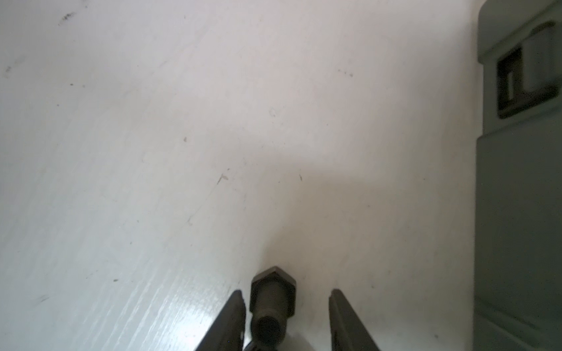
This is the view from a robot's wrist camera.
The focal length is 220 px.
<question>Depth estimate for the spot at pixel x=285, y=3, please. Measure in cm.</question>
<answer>Approx. 12.7 cm.</answer>
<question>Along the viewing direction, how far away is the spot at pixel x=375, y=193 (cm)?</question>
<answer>Approx. 11.6 cm.</answer>
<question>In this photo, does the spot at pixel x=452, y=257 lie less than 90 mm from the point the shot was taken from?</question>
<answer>No.</answer>
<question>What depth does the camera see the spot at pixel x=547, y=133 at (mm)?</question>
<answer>Approx. 78 mm.</answer>
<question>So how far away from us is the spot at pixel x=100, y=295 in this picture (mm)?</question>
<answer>Approx. 115 mm.</answer>
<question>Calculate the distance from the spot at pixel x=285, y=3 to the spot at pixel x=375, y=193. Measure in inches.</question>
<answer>Approx. 4.4 in.</answer>
